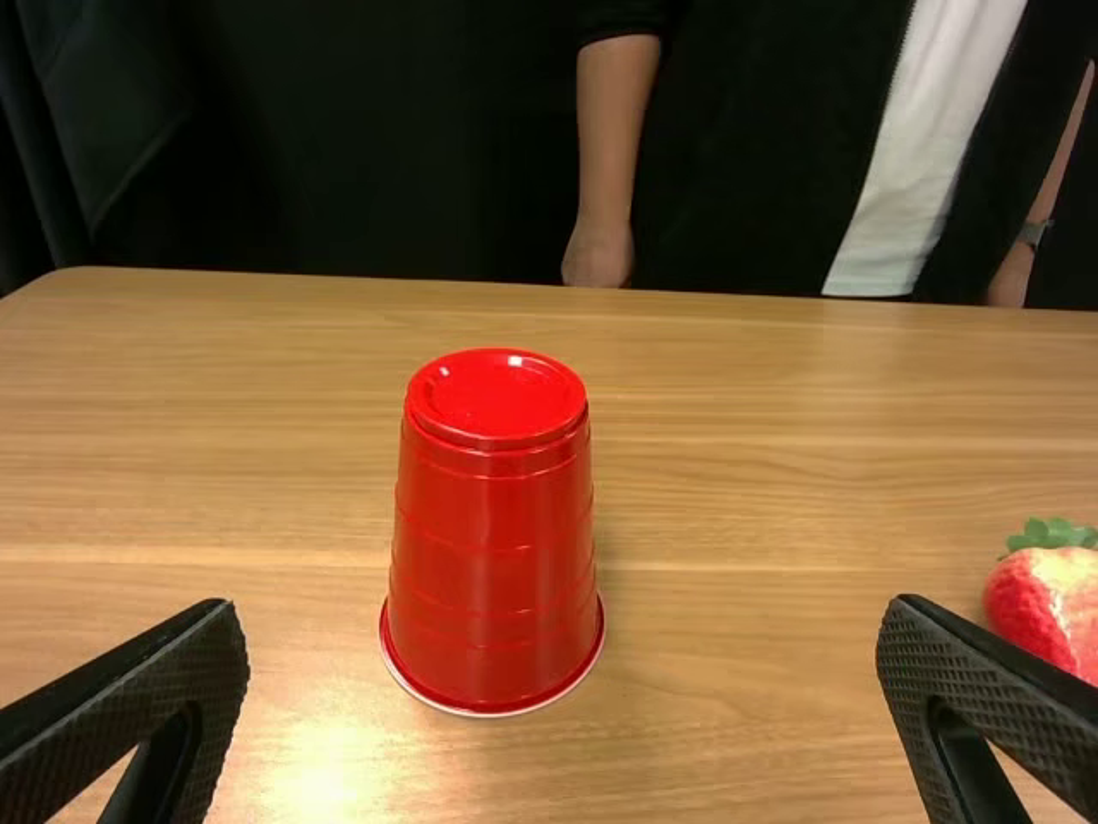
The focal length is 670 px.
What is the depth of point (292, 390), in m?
0.436
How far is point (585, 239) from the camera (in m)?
0.675
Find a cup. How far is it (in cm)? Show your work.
Location: (493, 630)
Endpoints: (491, 349), (491, 714)
Apparent size = 714 - 349 = 365 px
Actual size ~ 13.6 cm
Depth = focal length * actual size / apparent size = 670 * 13.6 / 365 = 25.0 cm
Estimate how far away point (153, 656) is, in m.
0.068
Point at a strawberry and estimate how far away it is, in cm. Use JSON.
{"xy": [1042, 584], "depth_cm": 26.4}
